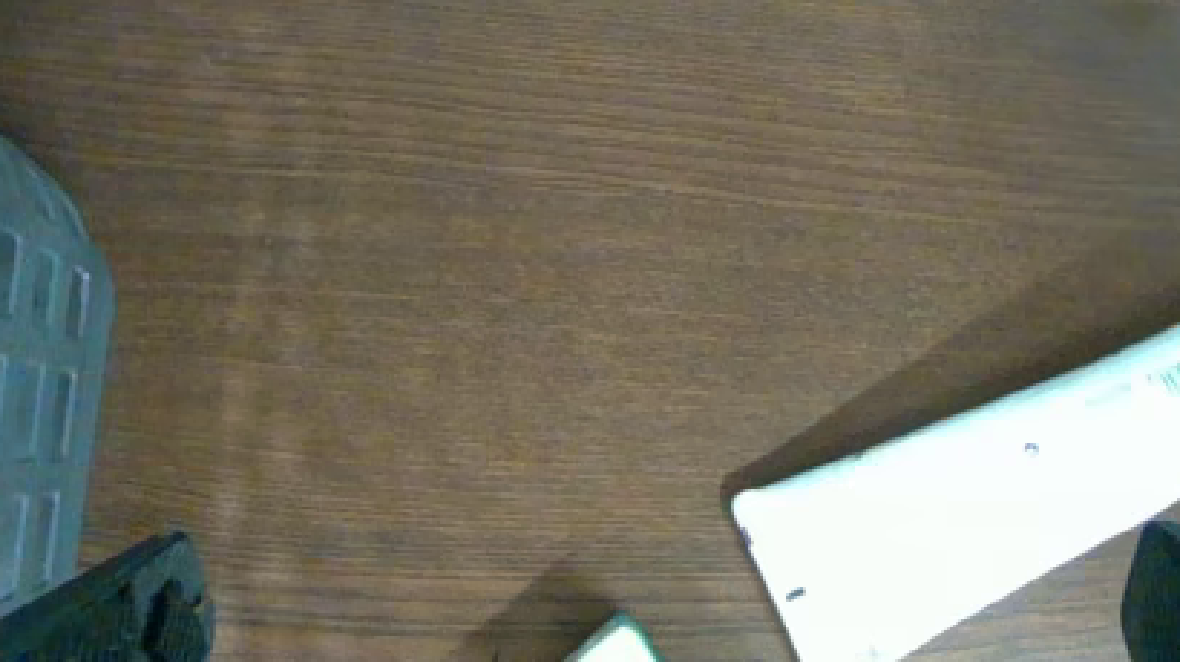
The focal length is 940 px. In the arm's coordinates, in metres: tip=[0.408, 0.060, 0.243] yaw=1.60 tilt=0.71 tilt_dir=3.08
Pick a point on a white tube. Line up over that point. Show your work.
White tube: pixel (916, 531)
Going straight down, the gripper lands at: (615, 513)
Gap right in the picture ≈ 0.108 m
Gap up in the picture ≈ -0.006 m
Picture right, in the arm's axes = (cos(yaw), sin(yaw)) = (cos(1.60), sin(1.60)) = (-0.029, 1.000)
Picture up, in the arm's axes = (-sin(yaw), cos(yaw)) = (-1.000, -0.029)
Move = gap right * picture right + gap up * picture up = 0.108 * (-0.029, 1.000) + (-0.006) * (-1.000, -0.029) = (0.003, 0.108) m
Target = tip + move = (0.408, 0.060) + (0.003, 0.108) = (0.411, 0.168) m
Distance to move = sqrt(0.003^2 + 0.108^2) = 0.108 m
Lined up before the move (within 0.02 m)? 0.108 >= 0.02, so no
